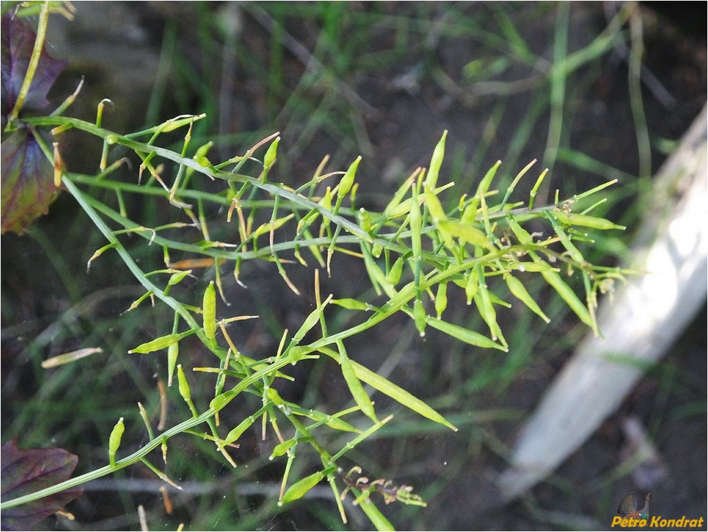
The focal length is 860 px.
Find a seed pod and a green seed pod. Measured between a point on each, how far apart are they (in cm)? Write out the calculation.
Seed pod: pixel (210, 311), depth ≈ 24.0 cm
Green seed pod: pixel (464, 334), depth ≈ 24.5 cm
Difference across the image ≈ 7.2 cm
Depth difference = 24.5 - 24.0 = 0.5 cm
Total distance = sqrt(difference across the image^2 + depth difference^2) = sqrt(7.2^2 + 0.5^2) = 7.2 cm
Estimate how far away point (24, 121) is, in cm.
30.5
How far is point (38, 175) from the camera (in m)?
0.308
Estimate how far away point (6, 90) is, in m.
0.305
